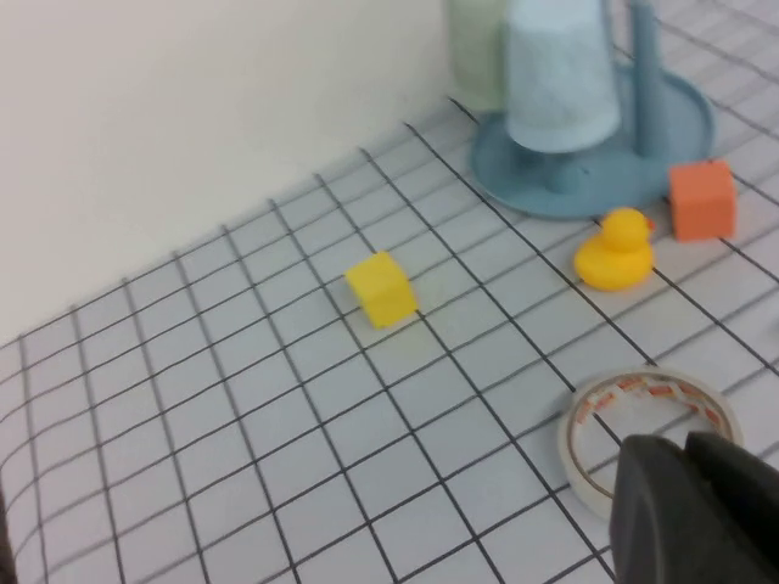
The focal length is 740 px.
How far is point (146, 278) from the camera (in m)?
0.648
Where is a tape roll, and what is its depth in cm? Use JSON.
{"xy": [642, 382], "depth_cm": 43.2}
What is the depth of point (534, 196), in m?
0.583
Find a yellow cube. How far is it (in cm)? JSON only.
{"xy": [380, 282], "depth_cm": 51.2}
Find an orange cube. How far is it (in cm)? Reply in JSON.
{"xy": [701, 185], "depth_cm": 49.2}
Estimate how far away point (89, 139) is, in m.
0.575
